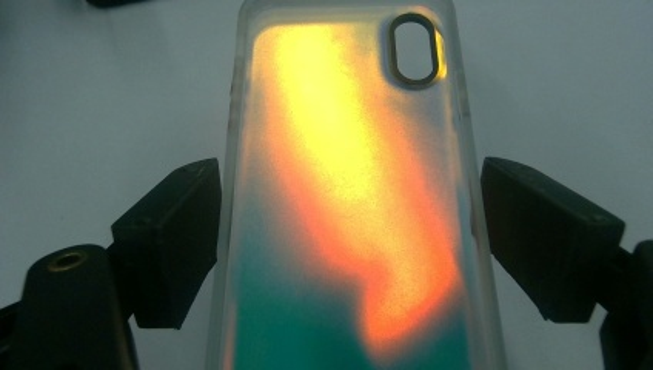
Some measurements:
viewer distance to the surface at (76, 36) ... 19.6 cm
lens-to-surface at (521, 241) distance ... 8.0 cm
dist the surface at (505, 179) to the surface at (581, 179) ... 6.6 cm
the surface at (576, 315) / the surface at (521, 241) distance ... 1.8 cm
